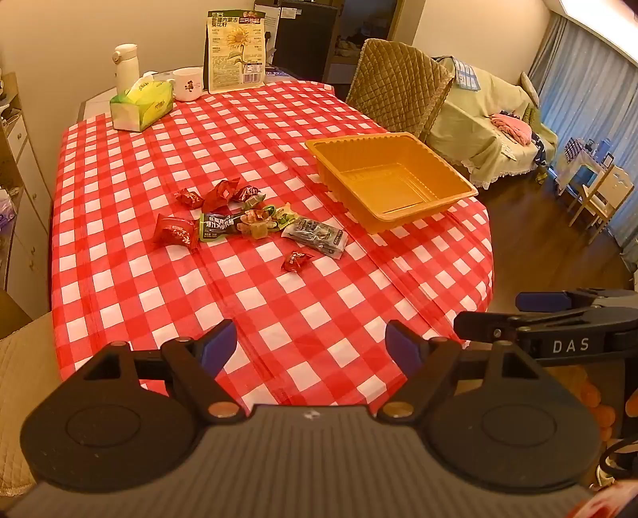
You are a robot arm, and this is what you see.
Input: Determine whether the white mug at (x=188, y=84) is located at a distance greater than 32 centimetres from the camera.
Output: Yep.
Input: Work out whether the spot at pixel (x=349, y=243) or the tissue box at (x=142, y=106) is the more distant one.
Output: The tissue box at (x=142, y=106).
Input: Compute the depth of the green-and-black packet at (x=217, y=227) in camera coordinates. Report lengths in centimeters. Don't use digits.
Output: Thirty-nine centimetres.
Input: Quick one: the white thermos at (x=127, y=66) or the sunflower-seed bag at (x=235, y=50), which is farther out from the camera?
Output: The sunflower-seed bag.
Input: What distance is there between the tissue box at (x=142, y=106) and the spot at pixel (x=342, y=211) (centimeters)? Don't use digits.
Output: Fifty centimetres.
Input: Tell me the distance between the green-and-black packet at (x=217, y=227) and the white thermos at (x=127, y=66). Report lengths in centimeters. Don't use digits.
Output: Fifty-seven centimetres.
